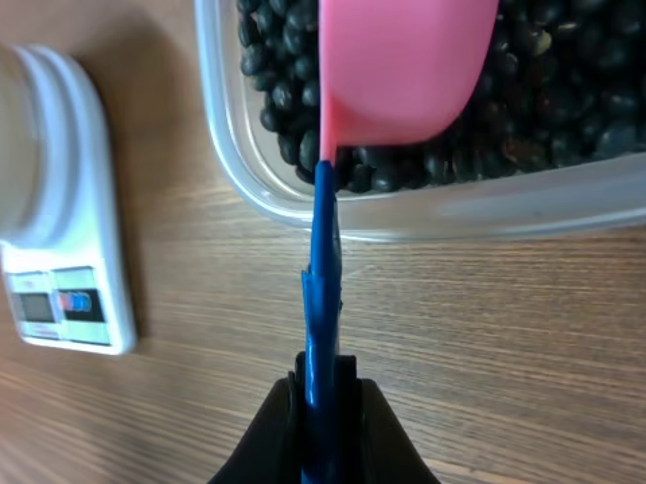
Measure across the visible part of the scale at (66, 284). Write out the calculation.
True span ≈ 21.2 cm
Edge pixels: (33, 45), (75, 349)
Span in the image = sqrt((75 - 33)^2 + (349 - 45)^2) = 307 px
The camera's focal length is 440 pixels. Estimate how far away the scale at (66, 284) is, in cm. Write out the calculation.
Distance = focal length * true span / span in the image = 440 * 21.2 / 307 = 30.4 cm
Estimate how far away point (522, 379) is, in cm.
15.9
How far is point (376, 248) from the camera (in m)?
0.190
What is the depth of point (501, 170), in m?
0.117
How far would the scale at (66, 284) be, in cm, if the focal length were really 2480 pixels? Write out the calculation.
Distance = focal length * true span / span in the image = 2480 * 21.2 / 307 = 171.3 cm
